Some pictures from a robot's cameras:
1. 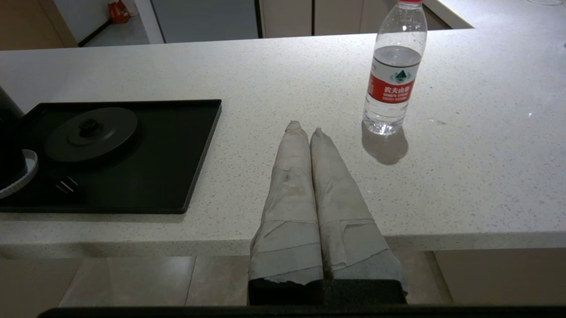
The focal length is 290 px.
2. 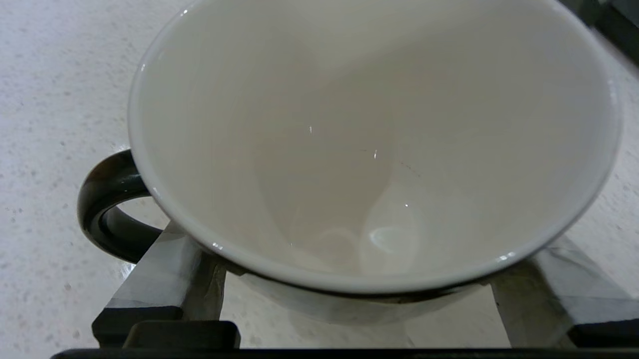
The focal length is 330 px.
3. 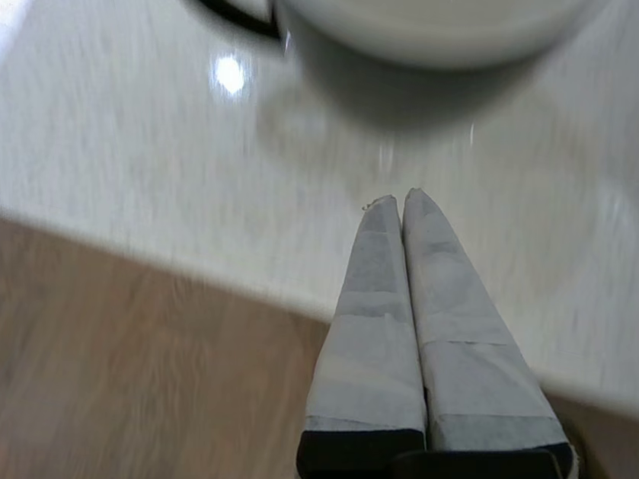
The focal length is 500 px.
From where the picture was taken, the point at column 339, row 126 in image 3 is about 201 mm away.
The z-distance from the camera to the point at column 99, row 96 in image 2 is 234 mm.
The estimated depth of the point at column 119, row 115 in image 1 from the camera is 489 mm.
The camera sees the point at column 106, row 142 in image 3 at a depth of 211 mm.
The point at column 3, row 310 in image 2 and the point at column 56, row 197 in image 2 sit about 64 mm from each other.
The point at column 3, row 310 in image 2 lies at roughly 166 mm from the camera.
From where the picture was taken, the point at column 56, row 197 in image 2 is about 196 mm away.
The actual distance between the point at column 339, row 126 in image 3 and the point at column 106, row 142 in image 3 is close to 97 mm.
